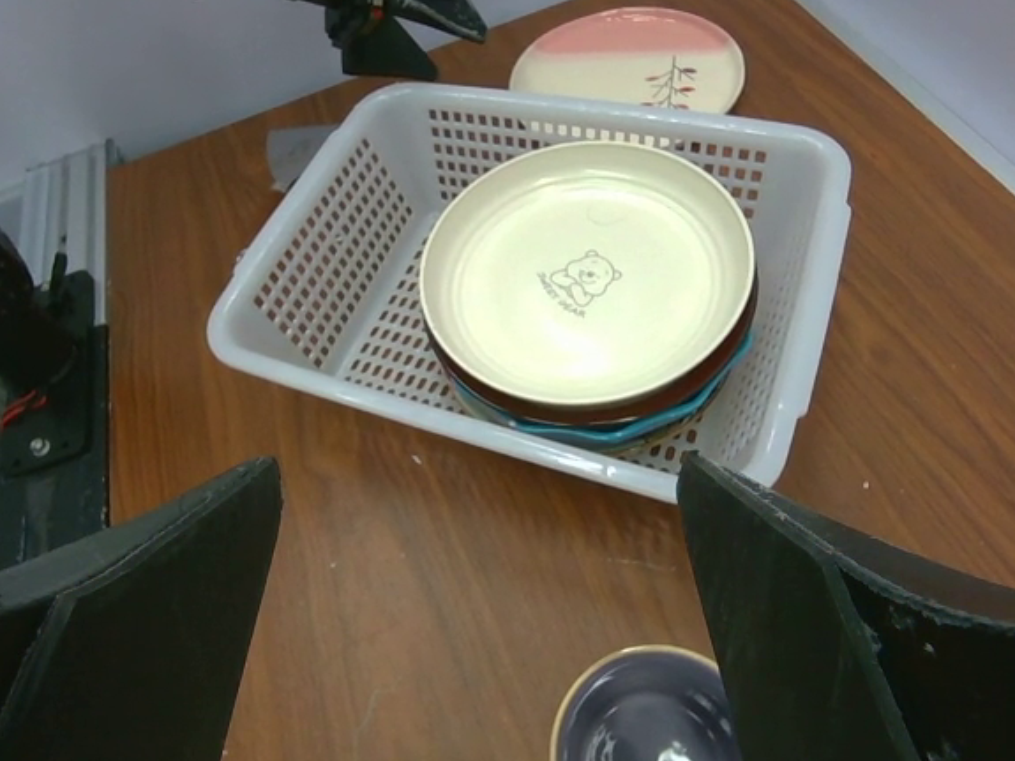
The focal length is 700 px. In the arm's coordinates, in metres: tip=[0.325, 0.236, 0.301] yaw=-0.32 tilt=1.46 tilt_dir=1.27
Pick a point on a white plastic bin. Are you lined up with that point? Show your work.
White plastic bin: pixel (318, 315)
Where the gripper would land if lowered straight down: (568, 698)
Gap right in the picture ~ -0.161 m
Gap up in the picture ~ 0.255 m
Picture right, in the arm's axes = (cos(yaw), sin(yaw)) = (cos(-0.32), sin(-0.32)) = (0.949, -0.315)
Picture up, in the arm's axes = (-sin(yaw), cos(yaw)) = (0.315, 0.949)
Move = gap right * picture right + gap up * picture up = -0.161 * (0.949, -0.315) + 0.255 * (0.315, 0.949) = (-0.072, 0.293) m
Goal = tip + move = (0.325, 0.236) + (-0.072, 0.293) = (0.253, 0.529) m
Length of the move = sqrt((-0.072)**2 + 0.293**2) = 0.302 m
Lined up (within 0.02 m)? 0.302 >= 0.02, so no
